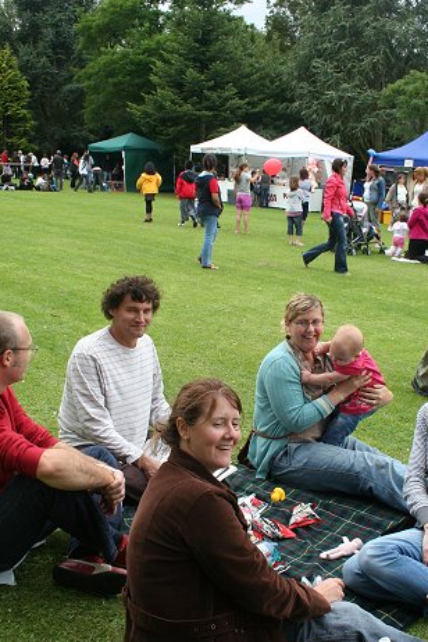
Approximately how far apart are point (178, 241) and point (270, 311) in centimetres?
724

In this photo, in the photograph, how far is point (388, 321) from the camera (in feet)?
32.0

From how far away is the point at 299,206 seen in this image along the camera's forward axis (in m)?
17.8

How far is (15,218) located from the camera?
18450mm

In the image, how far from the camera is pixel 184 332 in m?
8.32

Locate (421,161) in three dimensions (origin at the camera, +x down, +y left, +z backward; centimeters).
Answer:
(-515, -674, -2410)

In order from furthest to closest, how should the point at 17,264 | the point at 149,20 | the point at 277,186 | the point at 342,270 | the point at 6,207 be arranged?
the point at 149,20
the point at 277,186
the point at 6,207
the point at 342,270
the point at 17,264

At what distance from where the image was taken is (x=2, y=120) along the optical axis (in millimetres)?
42279

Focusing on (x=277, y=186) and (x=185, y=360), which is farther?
(x=277, y=186)

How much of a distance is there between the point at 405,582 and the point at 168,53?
39.6 meters

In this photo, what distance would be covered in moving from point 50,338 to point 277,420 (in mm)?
3816

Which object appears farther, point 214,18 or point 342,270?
point 214,18

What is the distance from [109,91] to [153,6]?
8.64 meters

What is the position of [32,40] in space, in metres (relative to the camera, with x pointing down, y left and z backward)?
(-17.75, 11.50, -48.57)

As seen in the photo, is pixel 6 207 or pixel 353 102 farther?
pixel 353 102

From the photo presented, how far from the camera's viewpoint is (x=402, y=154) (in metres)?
24.3

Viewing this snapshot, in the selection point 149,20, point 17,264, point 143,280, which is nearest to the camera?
point 143,280

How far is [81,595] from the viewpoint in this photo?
3.39 meters

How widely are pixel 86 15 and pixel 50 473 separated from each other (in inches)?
1888

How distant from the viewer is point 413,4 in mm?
41578

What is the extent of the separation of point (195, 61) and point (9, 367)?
36693 mm

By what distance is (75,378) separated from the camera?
4.02 metres

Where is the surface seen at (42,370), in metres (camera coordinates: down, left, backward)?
(0.44, 1.51, -6.58)
